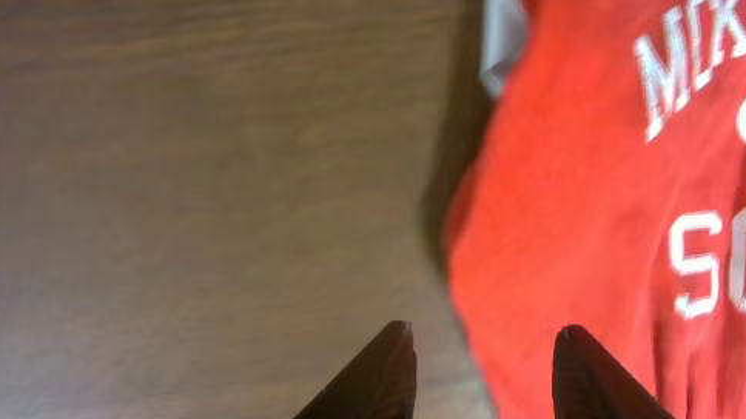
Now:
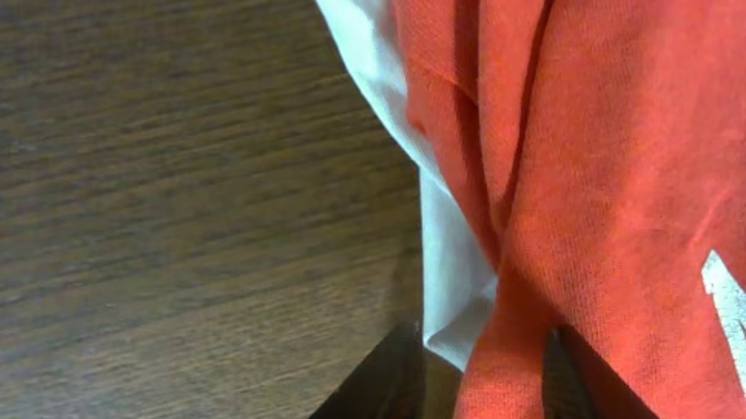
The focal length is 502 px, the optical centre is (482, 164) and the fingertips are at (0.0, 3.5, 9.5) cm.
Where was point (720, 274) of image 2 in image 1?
[642, 48]
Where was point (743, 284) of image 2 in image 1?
[655, 54]
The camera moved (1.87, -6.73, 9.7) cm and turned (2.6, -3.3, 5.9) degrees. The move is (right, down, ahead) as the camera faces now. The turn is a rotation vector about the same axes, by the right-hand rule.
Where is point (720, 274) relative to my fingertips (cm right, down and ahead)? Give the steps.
Match in image 1: (642, 48)
Lens distortion: small
Corrected for the turn = (642, 48) rotated by (-2.6, 3.3, -5.9) degrees = (661, 52)
Shift in y = 52 - 274 = -222 px
Pixels from centre = 52 - 164 = -112 px
Depth = (focal length · move down - pixels from centre · move ahead) / shift = (502 · (-6.73) - (-112) · 9.7) / (-222) = (-3378.46 - (-1086.4)) / (-222) = -2292.06 / (-222) = 10.3 cm
Right of the camera = (x - centre x) · depth / focal length = (720 - 482) · 10.3 / 502 = 4.9 cm
Down from the camera = (y - centre y) · depth / focal length = (274 - 164) · 10.3 / 502 = 2.3 cm
Offset = (right, down, depth) - fingertips = (4.9, 2.3, 10.3) - (0.0, 3.5, 9.5) = (4.9, -1.2, 0.8) cm
Is that point where the fingertips would close? maybe
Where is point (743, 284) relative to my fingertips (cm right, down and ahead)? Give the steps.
Match in image 1: (655, 54)
Lens distortion: small
Corrected for the turn = (655, 54) rotated by (-2.6, 3.3, -5.9) degrees = (675, 57)
Shift in y = 57 - 284 = -227 px
Pixels from centre = 57 - 164 = -107 px
Depth = (focal length · move down - pixels from centre · move ahead) / shift = (502 · (-6.73) - (-107) · 9.7) / (-227) = (-3378.46 - (-1037.9)) / (-227) = -2340.56 / (-227) = 10.3 cm
Right of the camera = (x - centre x) · depth / focal length = (743 - 482) · 10.3 / 502 = 5.4 cm
Down from the camera = (y - centre y) · depth / focal length = (284 - 164) · 10.3 / 502 = 2.5 cm
Offset = (right, down, depth) - fingertips = (5.4, 2.5, 10.3) - (0.0, 3.5, 9.5) = (5.4, -1.0, 0.8) cm
Is that point where the fingertips would close? no
